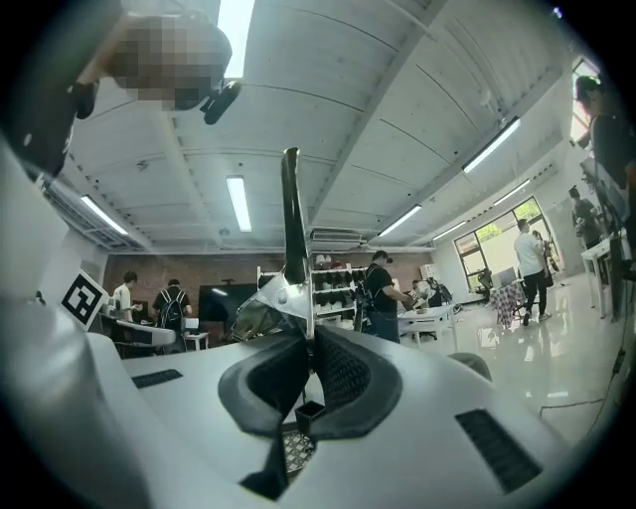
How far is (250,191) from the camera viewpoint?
2.123 m

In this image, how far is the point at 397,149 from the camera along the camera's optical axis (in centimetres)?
167.8

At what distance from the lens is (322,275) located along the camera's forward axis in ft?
10.331

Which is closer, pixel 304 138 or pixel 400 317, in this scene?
pixel 304 138

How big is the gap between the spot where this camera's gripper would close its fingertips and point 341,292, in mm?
3147

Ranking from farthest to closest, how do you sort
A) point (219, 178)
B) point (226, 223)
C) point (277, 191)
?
point (226, 223)
point (277, 191)
point (219, 178)

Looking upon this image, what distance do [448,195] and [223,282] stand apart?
5418 mm

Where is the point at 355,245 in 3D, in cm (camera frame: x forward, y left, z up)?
(391.4, -102.3, 20.6)

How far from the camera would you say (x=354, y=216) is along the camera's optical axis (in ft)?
10.423

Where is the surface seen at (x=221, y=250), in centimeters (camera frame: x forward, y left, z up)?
(326.5, 229.2, 6.7)

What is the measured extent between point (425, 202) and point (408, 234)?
184.5cm

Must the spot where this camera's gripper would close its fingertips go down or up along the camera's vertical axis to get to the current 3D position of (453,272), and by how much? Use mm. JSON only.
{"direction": "down", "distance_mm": 609}

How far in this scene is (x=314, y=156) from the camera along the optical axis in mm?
1735

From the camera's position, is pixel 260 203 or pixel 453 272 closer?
pixel 260 203

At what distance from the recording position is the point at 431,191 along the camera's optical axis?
2.289 meters

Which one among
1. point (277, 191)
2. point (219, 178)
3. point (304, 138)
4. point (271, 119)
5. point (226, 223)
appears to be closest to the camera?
point (271, 119)

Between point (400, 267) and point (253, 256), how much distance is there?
4463 millimetres

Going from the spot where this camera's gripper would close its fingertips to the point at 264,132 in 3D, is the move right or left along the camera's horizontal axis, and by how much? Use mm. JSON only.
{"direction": "left", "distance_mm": 554}

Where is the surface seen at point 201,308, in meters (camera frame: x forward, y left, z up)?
(2.421, 2.252, -1.092)

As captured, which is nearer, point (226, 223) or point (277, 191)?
point (277, 191)

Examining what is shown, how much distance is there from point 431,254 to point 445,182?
371.4cm

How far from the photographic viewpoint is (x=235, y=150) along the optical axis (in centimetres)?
144.5

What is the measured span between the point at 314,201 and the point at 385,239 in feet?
8.956

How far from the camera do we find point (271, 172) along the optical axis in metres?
1.871

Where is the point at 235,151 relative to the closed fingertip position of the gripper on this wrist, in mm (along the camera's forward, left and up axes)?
(1349, 957, 1250)

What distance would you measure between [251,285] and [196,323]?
139.0 cm

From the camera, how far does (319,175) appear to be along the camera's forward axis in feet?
6.704
